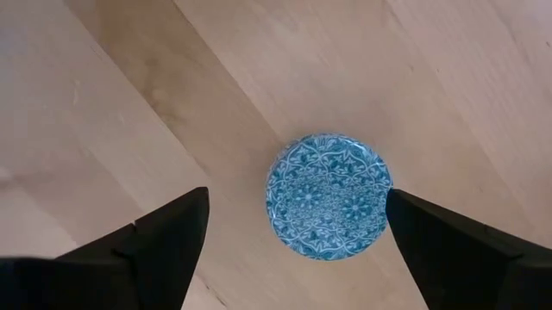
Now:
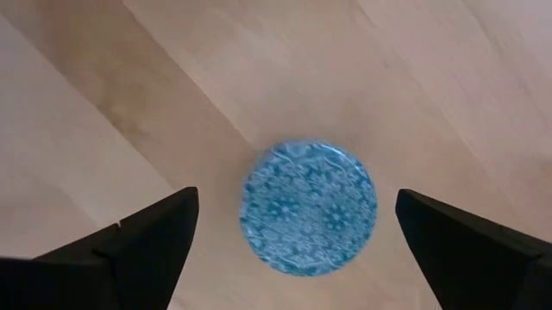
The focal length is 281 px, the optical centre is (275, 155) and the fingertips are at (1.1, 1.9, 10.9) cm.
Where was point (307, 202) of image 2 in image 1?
[329, 192]
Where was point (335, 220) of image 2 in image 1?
[354, 211]
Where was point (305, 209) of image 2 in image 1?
[327, 198]
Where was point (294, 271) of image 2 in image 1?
[312, 254]
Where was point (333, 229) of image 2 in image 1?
[351, 219]
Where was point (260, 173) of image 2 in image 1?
[288, 162]
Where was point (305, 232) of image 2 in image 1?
[325, 219]
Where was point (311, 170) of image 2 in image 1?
[335, 163]
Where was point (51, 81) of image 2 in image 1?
[100, 64]
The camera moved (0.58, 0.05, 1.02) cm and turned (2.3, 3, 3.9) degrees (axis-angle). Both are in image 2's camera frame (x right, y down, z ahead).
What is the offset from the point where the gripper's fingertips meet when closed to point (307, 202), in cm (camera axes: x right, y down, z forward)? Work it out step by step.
In image 1: (329, 192)
Lens distortion: small
Corrected for the turn = (329, 192) rotated by (-2.3, -3, -3.9) degrees = (317, 200)
Disparity in x = 317 - 307 = 10 px
Pixels from centre = 317 - 275 = 42 px
Depth = (focal length * move right - pixels from centre * move ahead) / disparity = (281 * 0.58 - 42 * 1.02) / 10 = (162.98 - 42.84) / 10 = 120.14 / 10 = 12.0 cm
Right of the camera = (x - centre x) * depth / focal length = (307 - 275) * 12.0 / 281 = 1.4 cm
Down from the camera = (y - centre y) * depth / focal length = (202 - 155) * 12.0 / 281 = 2.0 cm
From the fingertips = (right, down, depth) - fingertips = (1.4, 2.0, 12.0) - (1.1, 1.9, 10.9) = (0.3, 0.1, 1.1) cm
Between the fingers? maybe
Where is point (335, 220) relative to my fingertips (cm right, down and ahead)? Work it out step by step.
In image 1: (354, 211)
Lens distortion: small
Corrected for the turn = (354, 211) rotated by (-2.3, -3, -3.9) degrees = (343, 217)
Disparity in x = 343 - 335 = 8 px, too small to triangulate
Estimated depth: about 12.2 cm
Right of the camera = (x - centre x) * depth / focal length = (335 - 275) * 12.2 / 281 = 2.6 cm
Down from the camera = (y - centre y) * depth / focal length = (220 - 155) * 12.2 / 281 = 2.8 cm
From the fingertips = (right, down, depth) - fingertips = (2.6, 2.8, 12.2) - (1.1, 1.9, 10.9) = (1.5, 0.9, 1.3) cm
Between the fingers? maybe
